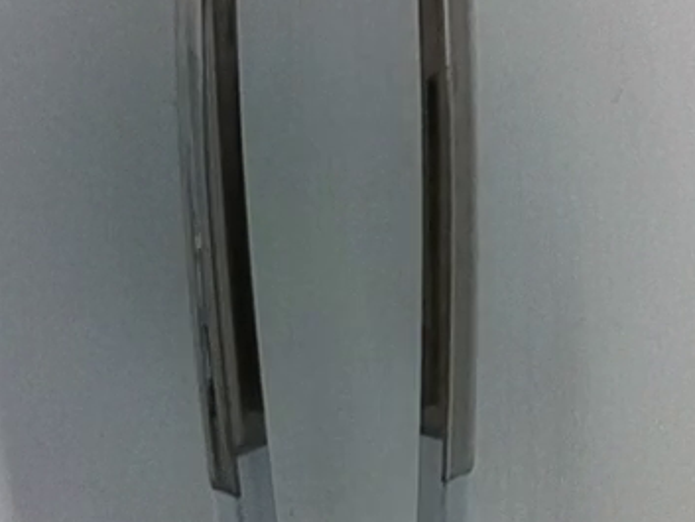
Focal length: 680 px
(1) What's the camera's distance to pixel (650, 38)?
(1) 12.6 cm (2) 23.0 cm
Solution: 1
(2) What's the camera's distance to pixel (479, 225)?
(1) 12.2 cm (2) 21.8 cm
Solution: 1
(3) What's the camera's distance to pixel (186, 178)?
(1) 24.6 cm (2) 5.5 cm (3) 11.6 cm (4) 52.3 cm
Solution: 3
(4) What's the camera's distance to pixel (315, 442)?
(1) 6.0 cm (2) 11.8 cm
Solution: 2
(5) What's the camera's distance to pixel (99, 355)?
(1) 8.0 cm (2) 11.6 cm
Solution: 2
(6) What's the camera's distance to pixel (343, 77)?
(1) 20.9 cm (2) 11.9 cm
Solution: 2
